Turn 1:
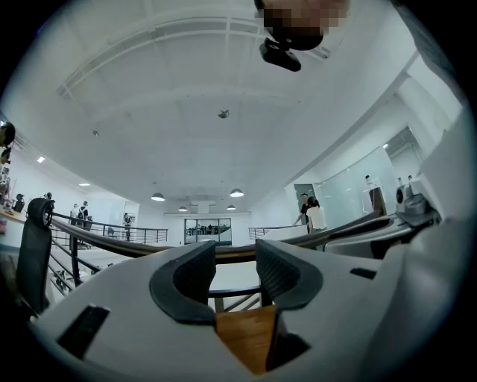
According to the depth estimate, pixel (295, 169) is 2.3 m from the camera.
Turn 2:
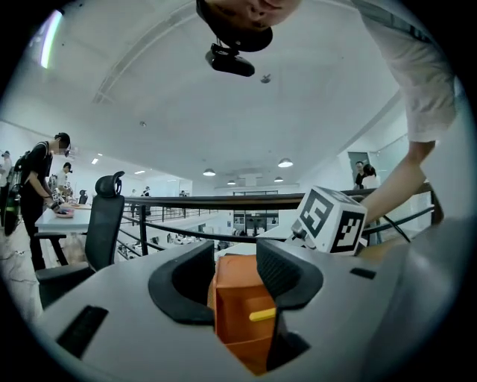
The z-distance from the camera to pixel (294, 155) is 4.3 m.
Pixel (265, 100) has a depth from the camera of 2.1 m.
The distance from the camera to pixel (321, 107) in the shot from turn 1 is 1.4 m.
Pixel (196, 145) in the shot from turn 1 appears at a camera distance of 2.8 m.
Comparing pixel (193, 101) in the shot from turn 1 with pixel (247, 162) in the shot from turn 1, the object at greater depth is pixel (247, 162) in the shot from turn 1.
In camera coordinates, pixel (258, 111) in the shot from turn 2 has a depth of 2.4 m.
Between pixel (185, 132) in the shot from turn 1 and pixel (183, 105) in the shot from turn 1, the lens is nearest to pixel (183, 105) in the shot from turn 1.
